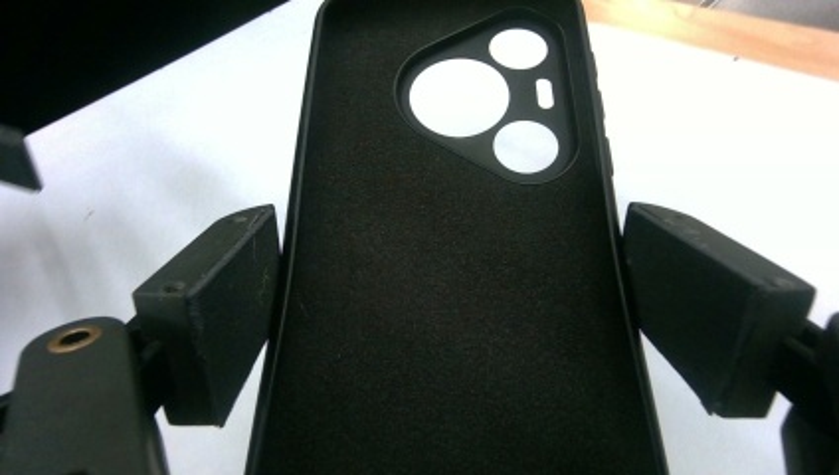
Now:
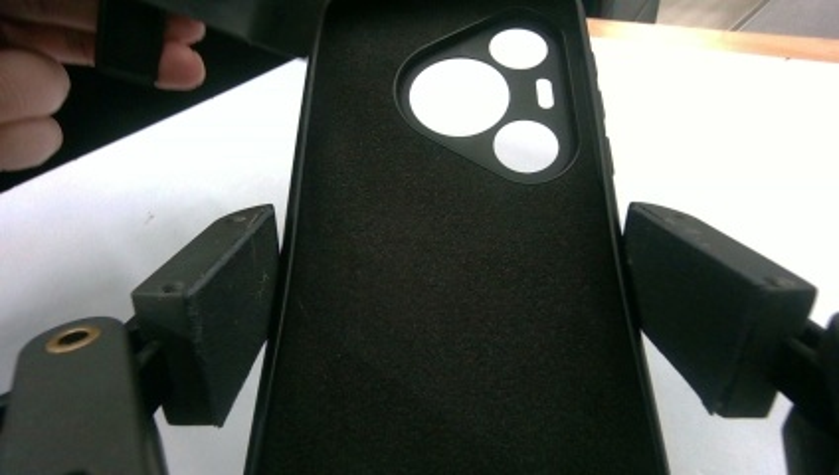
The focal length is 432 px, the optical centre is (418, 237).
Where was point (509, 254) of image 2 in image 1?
moved
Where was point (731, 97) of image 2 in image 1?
[666, 105]
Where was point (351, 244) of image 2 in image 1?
moved
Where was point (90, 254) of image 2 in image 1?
[33, 250]
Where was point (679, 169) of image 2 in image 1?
hidden
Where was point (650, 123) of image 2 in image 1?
hidden
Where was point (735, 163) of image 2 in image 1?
[645, 188]
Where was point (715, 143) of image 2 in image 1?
[633, 162]
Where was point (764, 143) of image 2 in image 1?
[680, 166]
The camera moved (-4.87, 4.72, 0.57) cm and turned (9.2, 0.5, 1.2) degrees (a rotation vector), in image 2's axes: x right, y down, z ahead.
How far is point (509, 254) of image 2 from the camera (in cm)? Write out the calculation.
Match in image 1: it moved, so can't triangulate
Depth by eye ≈ 9.0 cm
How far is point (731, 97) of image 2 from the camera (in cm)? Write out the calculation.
Match in image 1: (666, 105)
Lens distortion: small
Without the rotation = (666, 105) rotated by (-9.2, -0.5, -1.2) degrees = (650, 173)
Shift in x = 650 − 731 = -81 px
Pixels from centre = 650 − 418 = 232 px
Depth = (focal length × move right − pixels from centre × move ahead) ÷ shift = (432 × (-4.87) − 232 × 0.57) ÷ (-81) = (-2103.84 − 132.24) ÷ (-81) = -2236.08 ÷ (-81) = 27.6 cm
